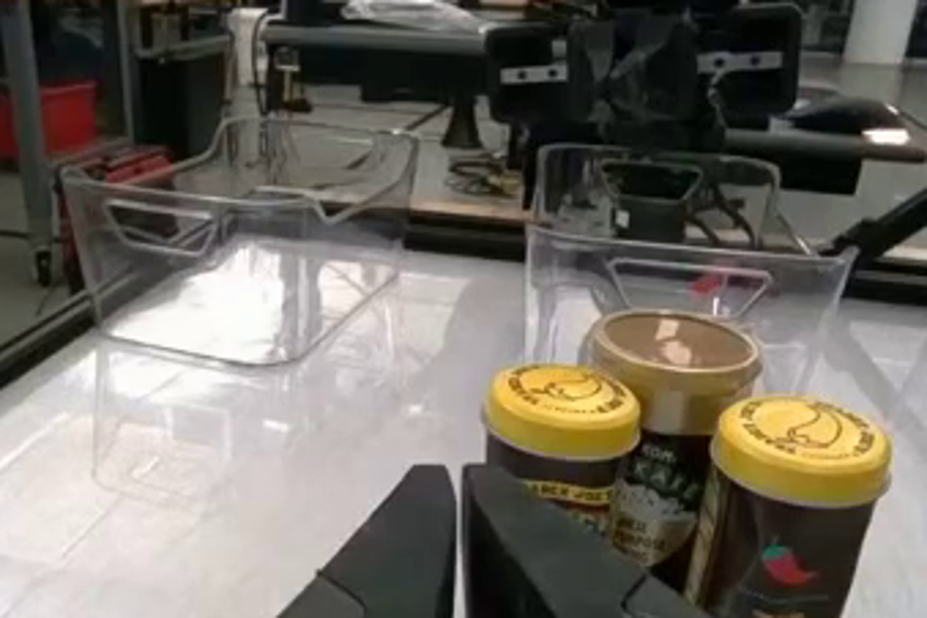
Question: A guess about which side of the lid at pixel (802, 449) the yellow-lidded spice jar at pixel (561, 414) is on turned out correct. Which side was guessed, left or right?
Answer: left

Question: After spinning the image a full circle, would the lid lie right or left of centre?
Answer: right

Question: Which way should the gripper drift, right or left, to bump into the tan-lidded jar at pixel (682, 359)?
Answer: right

